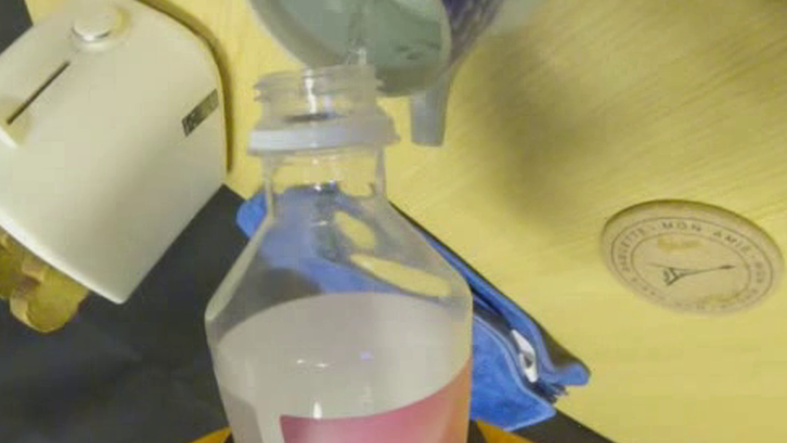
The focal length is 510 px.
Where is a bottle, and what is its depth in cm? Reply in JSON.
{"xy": [337, 313], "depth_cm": 9.3}
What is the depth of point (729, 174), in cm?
17.1
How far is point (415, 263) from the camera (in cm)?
10.3
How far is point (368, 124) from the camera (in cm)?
9.8
